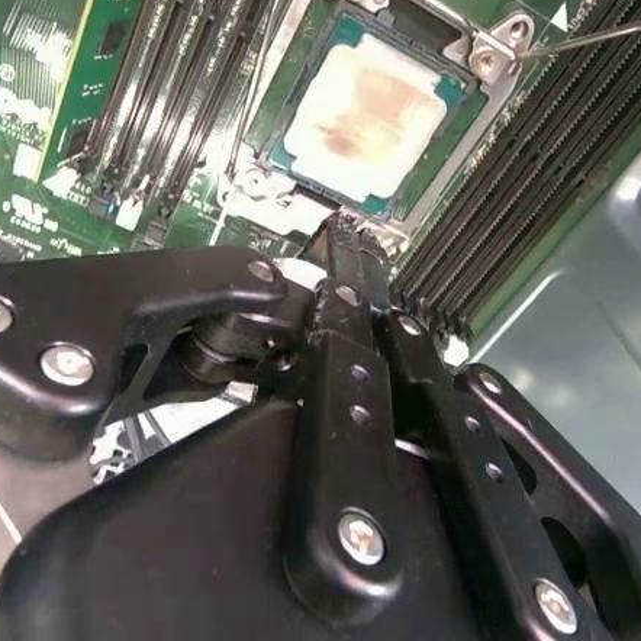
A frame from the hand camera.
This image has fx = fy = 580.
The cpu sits 7.2 inches from the camera.
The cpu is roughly 1.9 inches across.
